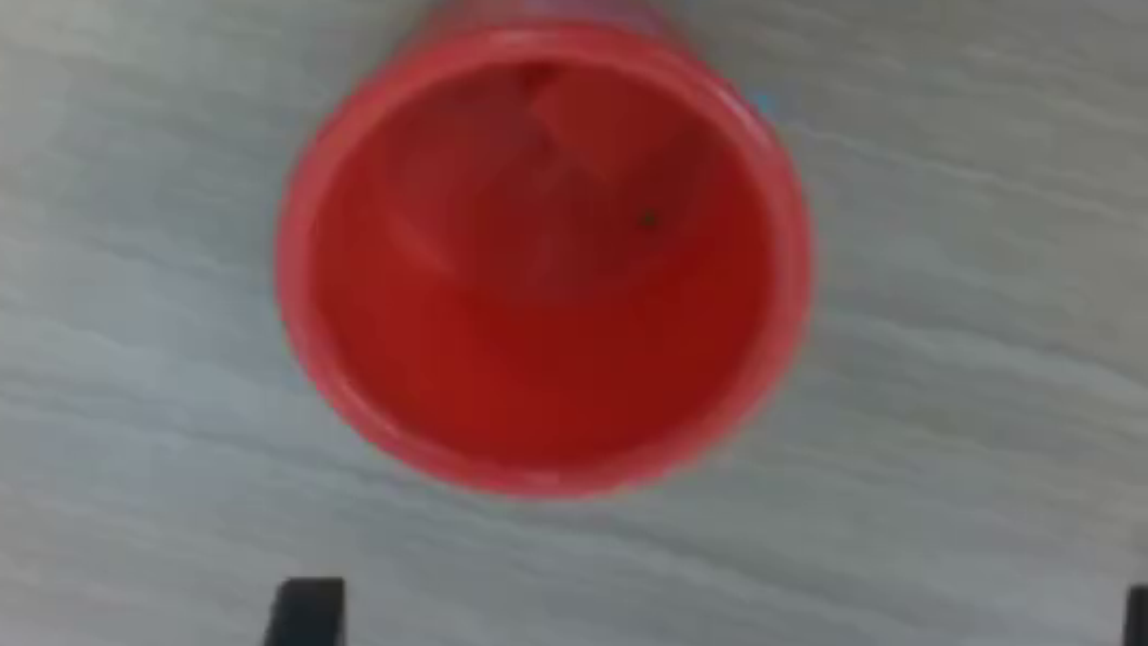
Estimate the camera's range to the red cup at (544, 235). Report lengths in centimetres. ~30.6 centimetres
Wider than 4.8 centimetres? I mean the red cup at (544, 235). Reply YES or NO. YES
